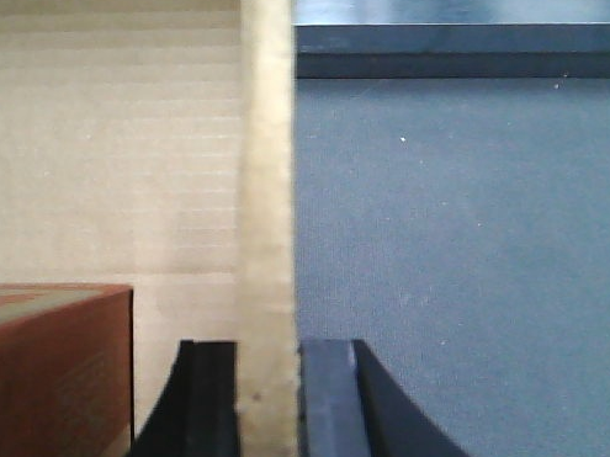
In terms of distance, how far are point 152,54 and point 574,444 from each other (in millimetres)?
404

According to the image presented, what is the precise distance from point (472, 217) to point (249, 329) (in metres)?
0.535

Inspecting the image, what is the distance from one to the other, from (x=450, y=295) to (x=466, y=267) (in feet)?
0.108

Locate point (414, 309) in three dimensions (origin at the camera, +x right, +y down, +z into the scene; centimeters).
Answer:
(9.3, 6.9, 52.8)

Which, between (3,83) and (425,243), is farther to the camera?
(425,243)

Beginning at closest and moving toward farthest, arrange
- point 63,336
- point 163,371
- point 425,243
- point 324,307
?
point 63,336 → point 163,371 → point 324,307 → point 425,243

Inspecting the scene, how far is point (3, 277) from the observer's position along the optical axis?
0.254 metres

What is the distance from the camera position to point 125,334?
23.5 cm

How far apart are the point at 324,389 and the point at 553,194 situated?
566 mm

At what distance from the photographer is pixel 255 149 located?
79mm

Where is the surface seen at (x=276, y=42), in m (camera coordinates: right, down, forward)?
(-0.004, -0.024, 0.079)

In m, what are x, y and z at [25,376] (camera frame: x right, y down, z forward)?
(-0.065, 0.034, 0.140)

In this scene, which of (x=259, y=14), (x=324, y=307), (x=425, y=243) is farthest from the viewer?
(x=425, y=243)

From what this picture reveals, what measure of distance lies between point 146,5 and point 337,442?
229mm

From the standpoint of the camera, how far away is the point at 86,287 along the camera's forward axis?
235 millimetres

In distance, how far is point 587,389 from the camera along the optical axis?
48.4 centimetres

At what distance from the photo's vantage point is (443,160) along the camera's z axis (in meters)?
0.620

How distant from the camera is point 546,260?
0.558 meters

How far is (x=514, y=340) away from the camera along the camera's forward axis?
20.15 inches

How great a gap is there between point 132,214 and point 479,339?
0.348m

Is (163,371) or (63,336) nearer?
(63,336)

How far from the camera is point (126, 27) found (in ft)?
0.853

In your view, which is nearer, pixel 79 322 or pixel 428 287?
pixel 79 322
